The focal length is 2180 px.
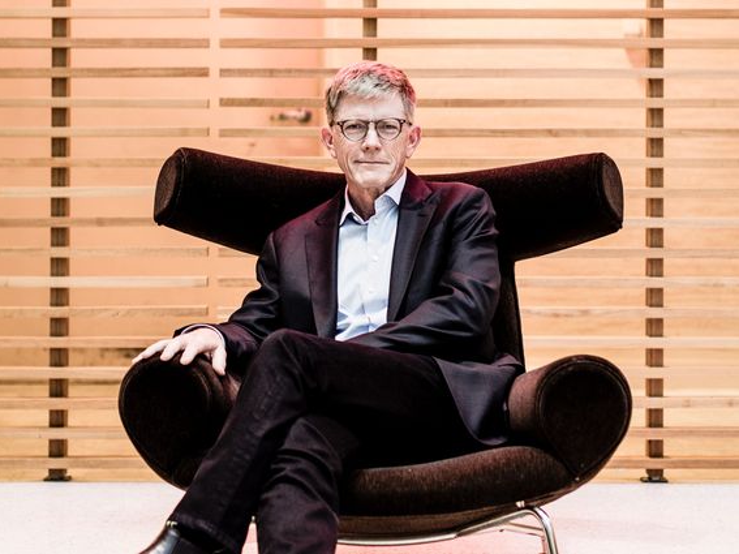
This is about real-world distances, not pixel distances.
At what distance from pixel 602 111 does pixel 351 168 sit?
7020 mm

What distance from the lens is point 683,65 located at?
42.6ft

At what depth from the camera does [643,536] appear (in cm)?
699

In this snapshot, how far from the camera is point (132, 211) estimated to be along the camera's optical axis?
14732 mm

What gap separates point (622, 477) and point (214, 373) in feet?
14.3

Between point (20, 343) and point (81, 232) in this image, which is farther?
point (81, 232)

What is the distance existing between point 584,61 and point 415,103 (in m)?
7.03

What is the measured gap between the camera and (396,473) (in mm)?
4691

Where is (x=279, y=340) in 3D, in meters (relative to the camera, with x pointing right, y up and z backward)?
(-0.19, -0.14, -4.66)

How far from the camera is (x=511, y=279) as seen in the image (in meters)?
6.29

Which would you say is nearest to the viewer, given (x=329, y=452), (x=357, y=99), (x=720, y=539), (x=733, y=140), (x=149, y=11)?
(x=329, y=452)

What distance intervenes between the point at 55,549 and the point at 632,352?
7.63 m

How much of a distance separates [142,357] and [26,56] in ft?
30.2

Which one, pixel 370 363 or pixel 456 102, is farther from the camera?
pixel 456 102

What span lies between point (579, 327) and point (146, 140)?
3.18 m

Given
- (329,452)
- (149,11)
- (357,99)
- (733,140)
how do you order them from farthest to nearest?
(733,140)
(149,11)
(357,99)
(329,452)

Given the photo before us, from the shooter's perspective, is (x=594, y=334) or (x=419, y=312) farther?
(x=594, y=334)

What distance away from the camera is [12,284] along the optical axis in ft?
29.5

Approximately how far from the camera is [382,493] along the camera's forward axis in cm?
464

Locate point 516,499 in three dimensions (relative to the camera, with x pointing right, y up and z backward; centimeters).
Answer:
(32, -49, -475)

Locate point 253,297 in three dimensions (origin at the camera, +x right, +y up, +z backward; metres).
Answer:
(-0.31, -0.06, -5.91)

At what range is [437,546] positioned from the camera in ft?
22.3

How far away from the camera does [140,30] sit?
14302 millimetres
